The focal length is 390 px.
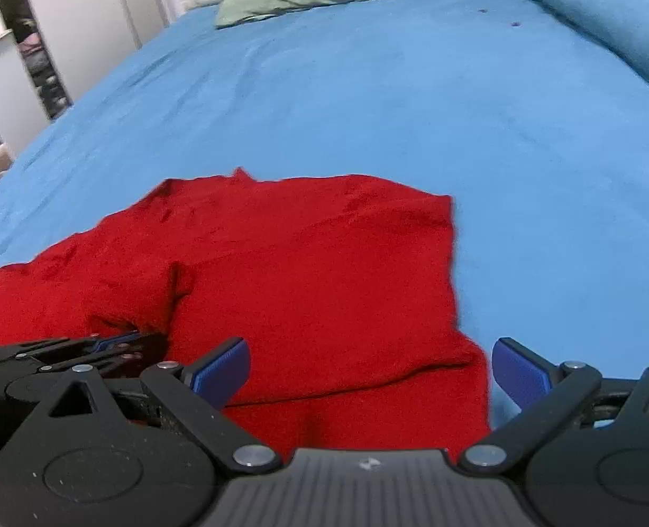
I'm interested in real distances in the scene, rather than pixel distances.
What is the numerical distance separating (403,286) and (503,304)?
0.06 meters

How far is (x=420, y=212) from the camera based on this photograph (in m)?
0.27

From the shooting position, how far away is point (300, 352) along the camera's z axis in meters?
0.22

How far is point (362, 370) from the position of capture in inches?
7.97

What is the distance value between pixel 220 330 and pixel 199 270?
0.06 metres

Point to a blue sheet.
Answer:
(416,108)

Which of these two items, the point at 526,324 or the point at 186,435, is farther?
the point at 526,324

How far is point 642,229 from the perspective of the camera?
0.23 metres

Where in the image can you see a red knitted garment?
[310,283]

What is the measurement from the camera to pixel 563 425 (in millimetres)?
63

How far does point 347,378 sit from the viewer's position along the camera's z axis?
20.1cm

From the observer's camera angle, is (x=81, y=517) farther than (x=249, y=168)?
No

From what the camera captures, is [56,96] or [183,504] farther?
[56,96]

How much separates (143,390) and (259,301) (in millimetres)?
169

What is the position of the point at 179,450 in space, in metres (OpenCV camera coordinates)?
(-0.026, 0.032, 0.060)

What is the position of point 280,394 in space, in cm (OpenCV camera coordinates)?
(-2.5, 7.0, 20.2)

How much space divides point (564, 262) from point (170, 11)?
171.3 centimetres

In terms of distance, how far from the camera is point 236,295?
262mm

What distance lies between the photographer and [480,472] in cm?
5.3
